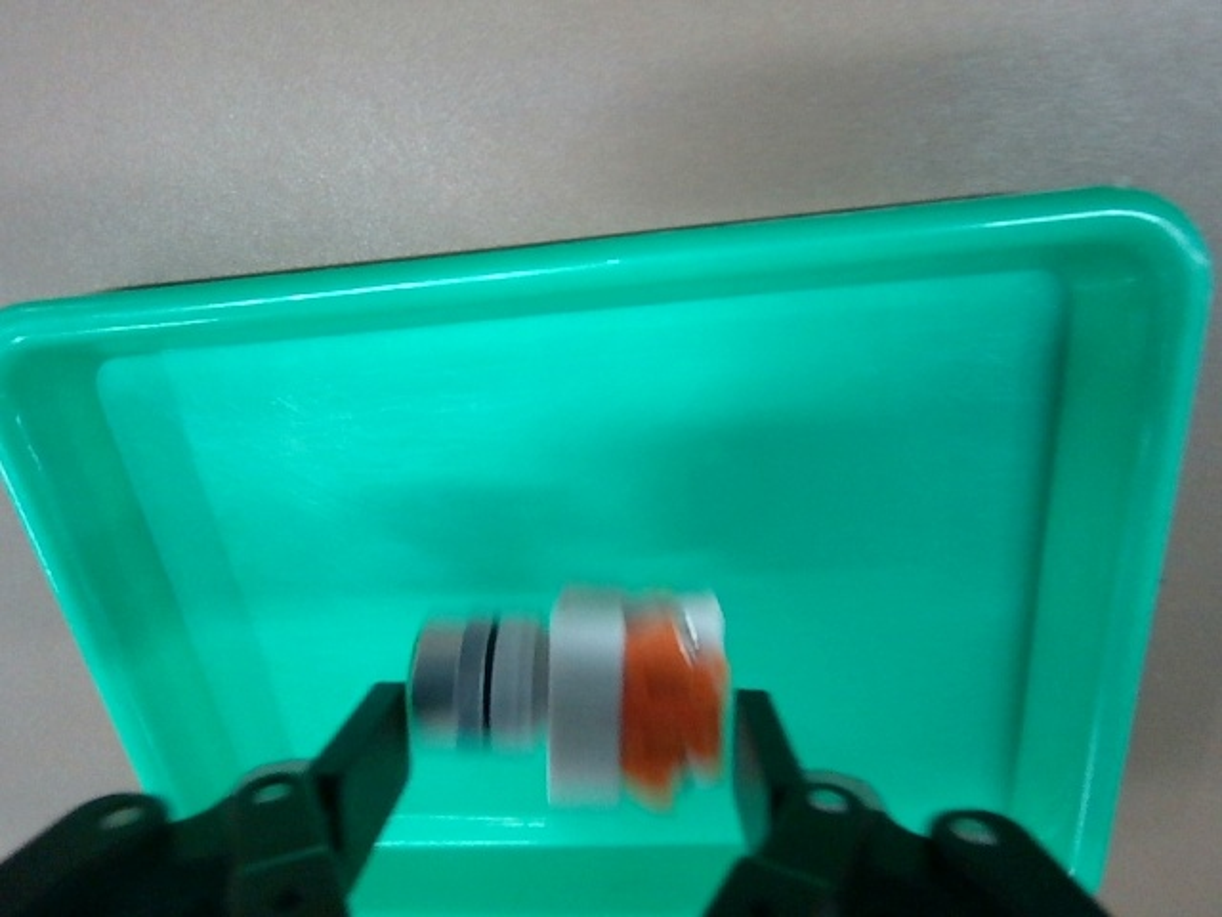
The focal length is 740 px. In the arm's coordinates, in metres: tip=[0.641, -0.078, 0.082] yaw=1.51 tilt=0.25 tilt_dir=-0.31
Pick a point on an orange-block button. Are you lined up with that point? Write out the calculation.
Orange-block button: pixel (640, 688)
Spot straight below the gripper: (601, 569)
Offset right in the picture ≈ 0.017 m
Offset up in the picture ≈ 0.025 m, after correcting for the viewing angle (in raw pixels, the point is below the landing spot)
Picture right, in the arm's axes = (cos(yaw), sin(yaw)) = (cos(1.51), sin(1.51)) = (0.061, 0.998)
Picture up, in the arm's axes = (-sin(yaw), cos(yaw)) = (-0.998, 0.061)
Move = offset right · picture right + offset up · picture up = 0.017 · (0.061, 0.998) + 0.025 · (-0.998, 0.061) = (-0.024, 0.018) m
Goal = tip + move = (0.641, -0.078) + (-0.024, 0.018) = (0.617, -0.060) m
Distance to move = √((-0.024)² + 0.018²) = 0.030 m
Lined up (within 0.02 m)? 0.030 ≥ 0.02, so no
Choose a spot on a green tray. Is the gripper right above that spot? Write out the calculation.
Green tray: pixel (573, 258)
Spot straight below the gripper: (601, 569)
Offset right in the picture ≈ -0.001 m
Offset up in the picture ≈ 0.101 m
Picture right, in the arm's axes = (cos(yaw), sin(yaw)) = (cos(1.51), sin(1.51)) = (0.061, 0.998)
Picture up, in the arm's axes = (-sin(yaw), cos(yaw)) = (-0.998, 0.061)
Move = offset right · picture right + offset up · picture up = -0.001 · (0.061, 0.998) + 0.101 · (-0.998, 0.061) = (-0.101, 0.005) m
Goal = tip + move = (0.641, -0.078) + (-0.101, 0.005) = (0.540, -0.073) m
Distance to move = √((-0.101)² + 0.005²) = 0.101 m
Lined up (within 0.02 m)? 0.101 ≥ 0.02, so no
